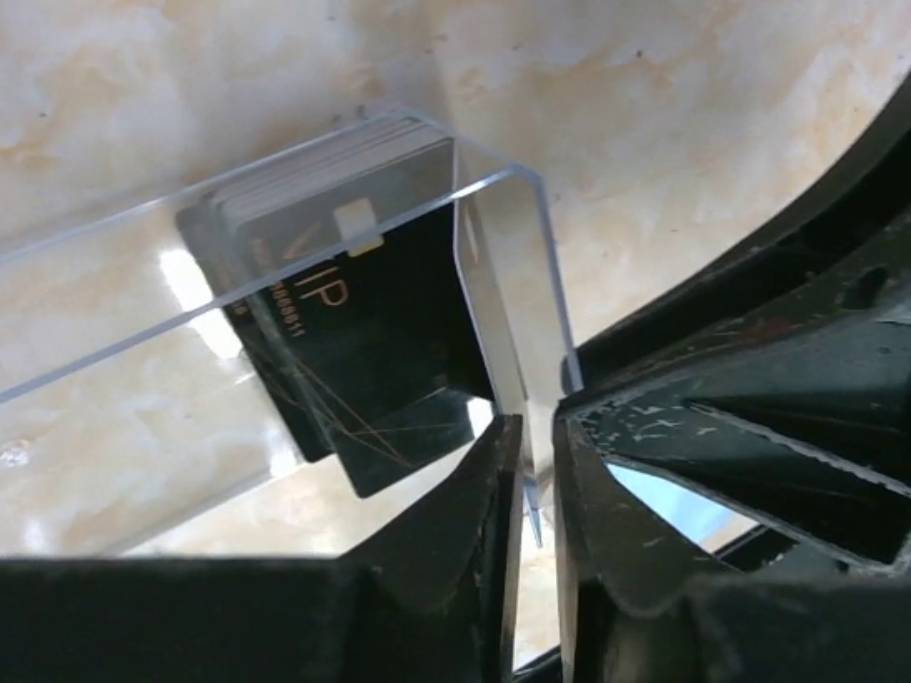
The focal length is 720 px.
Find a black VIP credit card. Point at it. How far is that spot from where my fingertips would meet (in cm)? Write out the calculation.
Where the fingertips would meet: at (533, 438), depth ≈ 14.9 cm
Black VIP credit card: at (357, 337), depth ≈ 17.5 cm
Forward = object depth − fingertip depth = 17.5 − 14.9 = 2.6 cm
Right of the fingertips ≈ -4.3 cm
Down from the fingertips ≈ -2.1 cm
Straight-line distance = √(forward² + right² + down²) = √(2.6² + (-4.3)² + (-2.1)²) = 5.4 cm
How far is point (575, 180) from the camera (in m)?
0.224
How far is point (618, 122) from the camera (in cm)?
22.3
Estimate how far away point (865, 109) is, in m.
0.274
